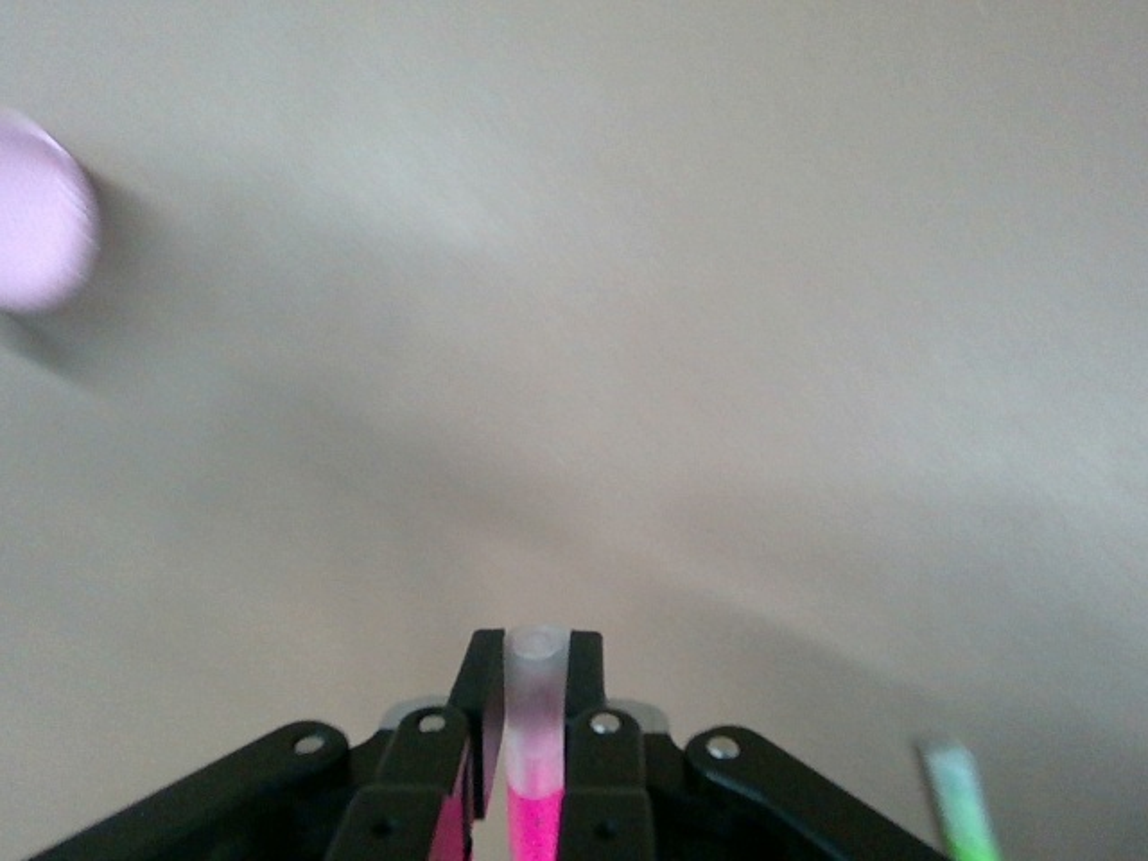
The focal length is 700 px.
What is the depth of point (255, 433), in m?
0.308
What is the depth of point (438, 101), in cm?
27.7
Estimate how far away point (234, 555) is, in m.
0.317
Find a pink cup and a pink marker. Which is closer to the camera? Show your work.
Pink cup: pixel (38, 235), depth ≈ 28.6 cm
Pink marker: pixel (535, 734), depth ≈ 15.4 cm
Comparison: 15.4 < 28.6
Answer: pink marker
